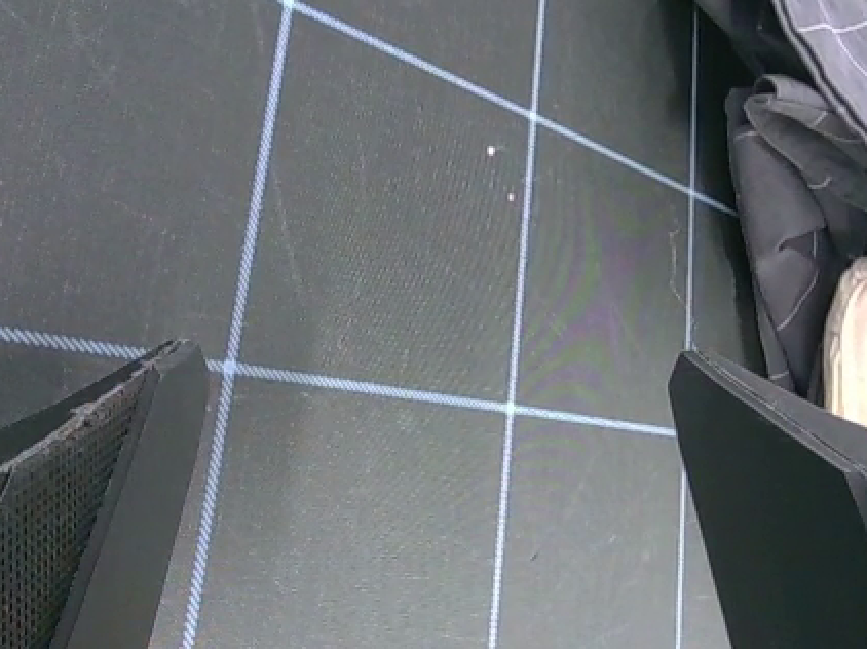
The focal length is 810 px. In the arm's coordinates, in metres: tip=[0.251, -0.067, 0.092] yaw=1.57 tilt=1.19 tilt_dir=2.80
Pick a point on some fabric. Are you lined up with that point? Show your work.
Fabric: pixel (853, 157)
Spot straight below the gripper: (235, 378)
Offset right in the picture ≈ 0.244 m
Offset up in the picture ≈ 0.098 m
Picture right, in the arm's axes = (cos(yaw), sin(yaw)) = (cos(1.57), sin(1.57)) = (0.001, 1.000)
Picture up, in the arm's axes = (-sin(yaw), cos(yaw)) = (-1.000, 0.001)
Move = offset right × picture right + offset up × picture up = 0.244 × (0.001, 1.000) + 0.098 × (-1.000, 0.001) = (-0.098, 0.244) m
Target = tip + move = (0.251, -0.067) + (-0.098, 0.244) = (0.153, 0.177) m
Length of the move = √((-0.098)² + 0.244²) = 0.263 m
Lined up (within 0.02 m)? 0.263 ≥ 0.02, so no
